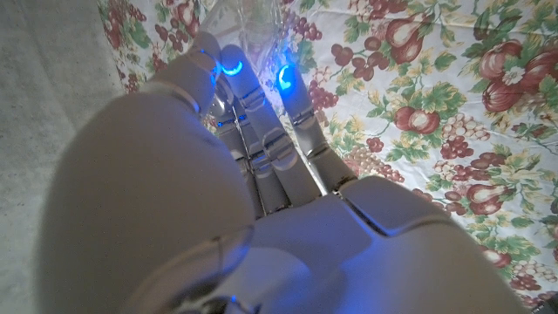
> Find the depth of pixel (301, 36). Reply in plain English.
About 20 inches from the camera.
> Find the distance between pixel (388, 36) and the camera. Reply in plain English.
Around 17 inches.
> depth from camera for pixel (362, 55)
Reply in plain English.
19 inches.
